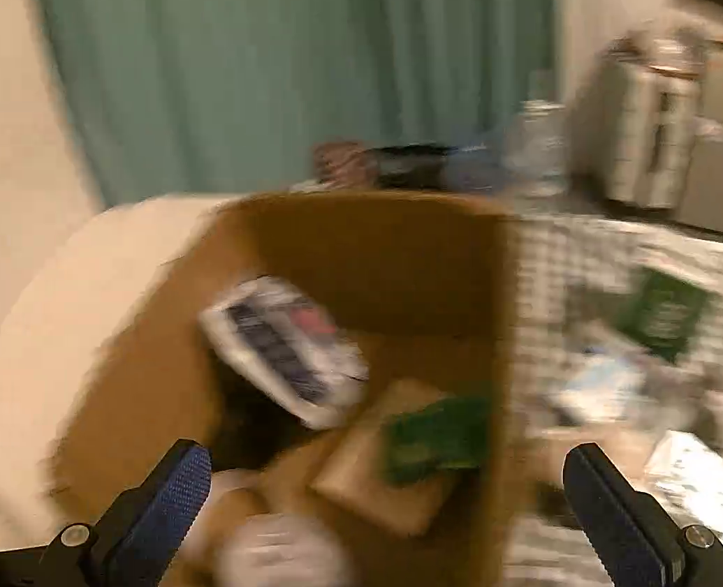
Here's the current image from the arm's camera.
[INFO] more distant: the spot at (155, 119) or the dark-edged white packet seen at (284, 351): spot at (155, 119)
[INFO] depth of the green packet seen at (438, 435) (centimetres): 29.1
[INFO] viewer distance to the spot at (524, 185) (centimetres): 147.5
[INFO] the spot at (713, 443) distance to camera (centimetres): 25.5
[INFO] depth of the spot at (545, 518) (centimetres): 25.7
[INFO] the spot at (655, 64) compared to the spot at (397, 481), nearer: spot at (397, 481)
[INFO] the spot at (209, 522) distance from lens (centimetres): 26.6
